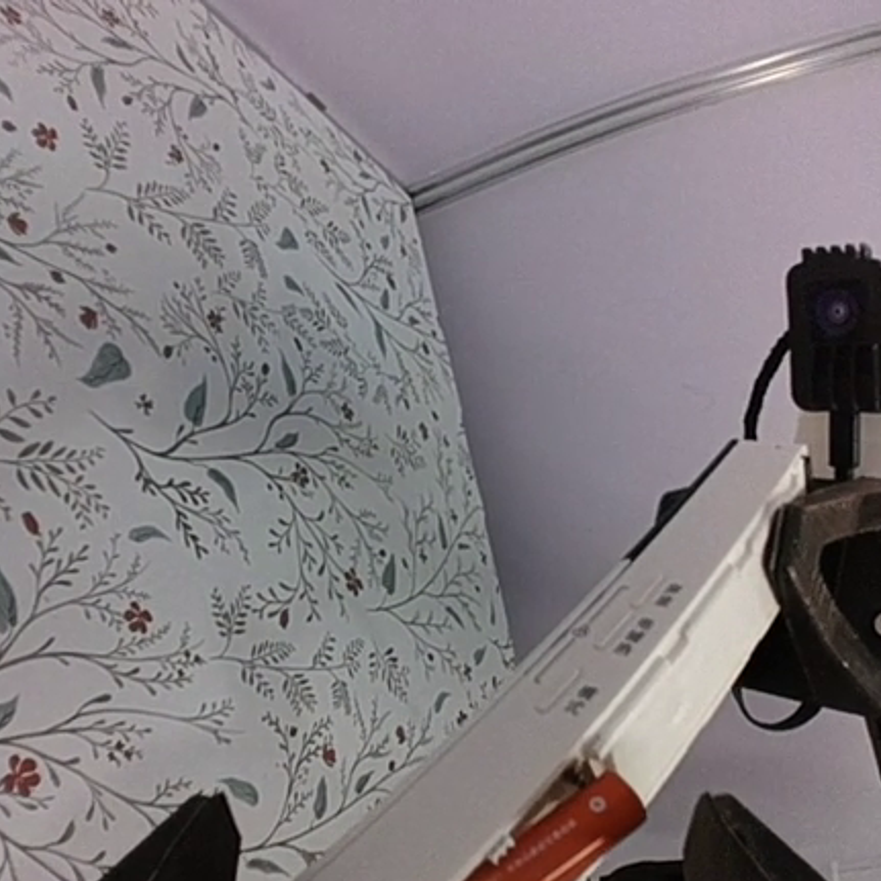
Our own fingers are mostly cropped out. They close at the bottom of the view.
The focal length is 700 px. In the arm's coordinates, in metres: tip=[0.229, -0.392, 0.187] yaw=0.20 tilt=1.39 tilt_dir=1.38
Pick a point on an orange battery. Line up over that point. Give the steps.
Orange battery: at (563, 843)
Going straight down, the gripper lands at: (462, 840)
Gap right in the picture: about 0.001 m
Gap up in the picture: about -0.001 m
Picture right, in the arm's axes = (cos(yaw), sin(yaw)) = (cos(0.20), sin(0.20)) = (0.980, 0.199)
Picture up, in the arm's axes = (-sin(yaw), cos(yaw)) = (-0.199, 0.980)
Move = gap right * picture right + gap up * picture up = 0.001 * (0.980, 0.199) + (-0.001) * (-0.199, 0.980) = (0.001, -0.001) m
Goal = tip + move = (0.229, -0.392) + (0.001, -0.001) = (0.230, -0.393) m
Length of the move = sqrt(0.001^2 + (-0.001)^2) = 0.001 m
Lined up to begin with (within 0.02 m)? 0.001 < 0.02, so yes
